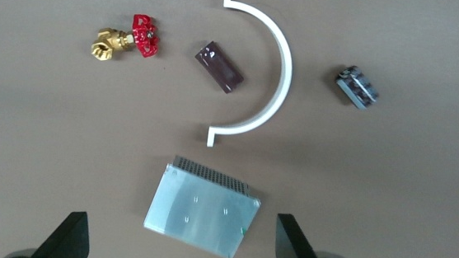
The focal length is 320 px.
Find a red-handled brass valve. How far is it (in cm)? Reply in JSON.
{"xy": [110, 40], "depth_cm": 37.8}
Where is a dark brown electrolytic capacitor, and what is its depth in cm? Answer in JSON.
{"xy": [211, 57], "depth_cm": 38.7}
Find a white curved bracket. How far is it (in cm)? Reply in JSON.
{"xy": [275, 102], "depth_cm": 39.4}
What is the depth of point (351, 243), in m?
0.457
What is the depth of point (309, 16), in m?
0.387
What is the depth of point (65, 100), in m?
0.431
